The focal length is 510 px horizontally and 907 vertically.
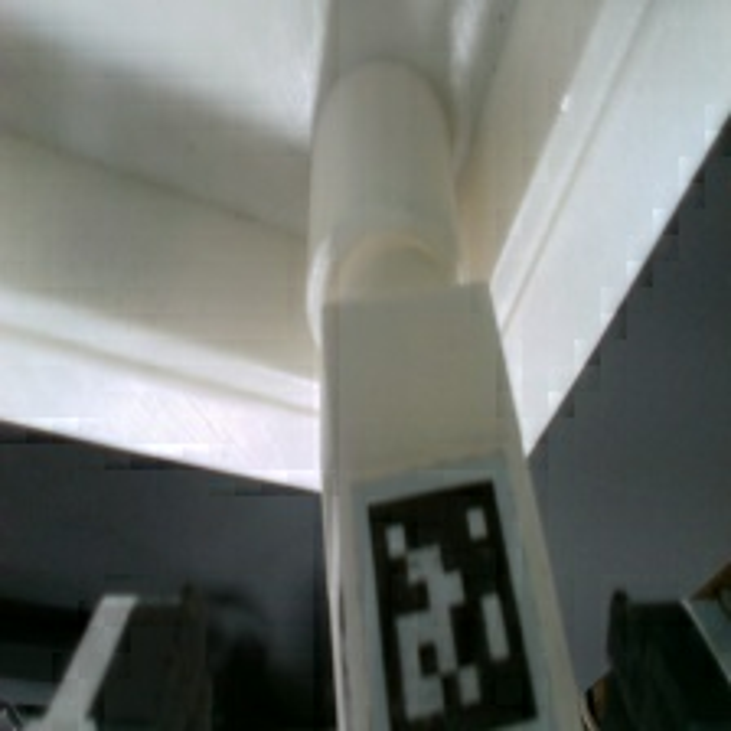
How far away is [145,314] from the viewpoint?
11.5cm

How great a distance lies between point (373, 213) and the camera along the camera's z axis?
3.89 inches

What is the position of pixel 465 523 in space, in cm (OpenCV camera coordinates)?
(1.5, 1.4, 8.0)

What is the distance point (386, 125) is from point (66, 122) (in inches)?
2.94

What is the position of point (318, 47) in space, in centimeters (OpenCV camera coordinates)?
(-1.1, -3.8, 11.2)

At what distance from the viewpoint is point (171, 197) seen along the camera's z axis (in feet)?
0.421

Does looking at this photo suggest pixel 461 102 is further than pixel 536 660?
Yes

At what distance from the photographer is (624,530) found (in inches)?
8.61

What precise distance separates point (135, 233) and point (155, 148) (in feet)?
0.041

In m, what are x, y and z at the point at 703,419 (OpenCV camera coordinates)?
(0.117, 0.012, 0.182)

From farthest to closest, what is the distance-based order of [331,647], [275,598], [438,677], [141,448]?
[331,647]
[275,598]
[141,448]
[438,677]

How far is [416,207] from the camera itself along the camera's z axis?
10.1 cm

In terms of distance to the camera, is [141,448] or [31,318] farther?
[141,448]

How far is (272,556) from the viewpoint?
227 millimetres

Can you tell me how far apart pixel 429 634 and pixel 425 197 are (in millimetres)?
50

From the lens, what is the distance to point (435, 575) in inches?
3.03

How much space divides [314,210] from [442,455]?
4.4cm

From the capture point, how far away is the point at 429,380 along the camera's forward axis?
8.8cm

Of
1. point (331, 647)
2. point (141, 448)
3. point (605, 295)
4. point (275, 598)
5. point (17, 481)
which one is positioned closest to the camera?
point (605, 295)

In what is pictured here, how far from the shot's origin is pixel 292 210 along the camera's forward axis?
13.3 centimetres

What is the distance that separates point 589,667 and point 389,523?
259mm

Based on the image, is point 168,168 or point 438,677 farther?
point 168,168

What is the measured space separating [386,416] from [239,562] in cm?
16.3
